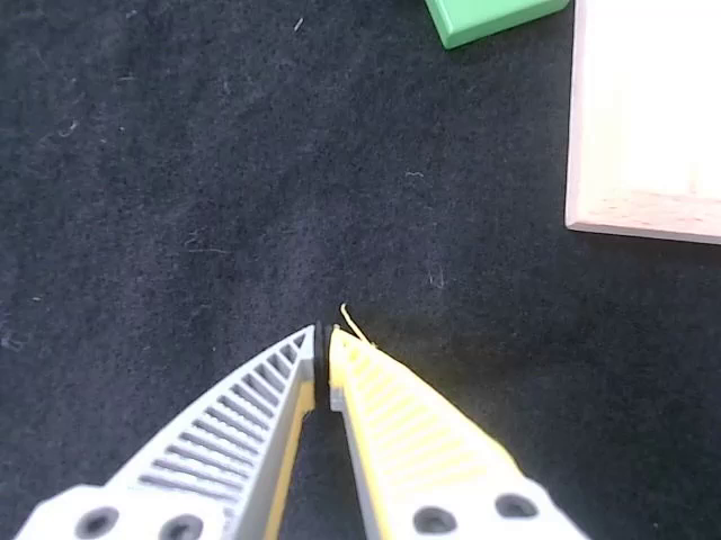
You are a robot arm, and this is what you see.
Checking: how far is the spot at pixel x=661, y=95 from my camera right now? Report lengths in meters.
It's roughly 0.137 m from the lens.
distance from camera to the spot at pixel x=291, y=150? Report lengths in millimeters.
Estimated at 142 mm.
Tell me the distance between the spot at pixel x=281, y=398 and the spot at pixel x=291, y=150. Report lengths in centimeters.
I'd say 7.1 cm.
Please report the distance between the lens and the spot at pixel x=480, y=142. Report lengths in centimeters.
The spot at pixel x=480, y=142 sits about 14.2 cm away.
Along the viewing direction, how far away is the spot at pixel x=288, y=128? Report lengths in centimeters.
The spot at pixel x=288, y=128 sits about 14.3 cm away.
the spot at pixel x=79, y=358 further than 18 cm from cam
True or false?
false
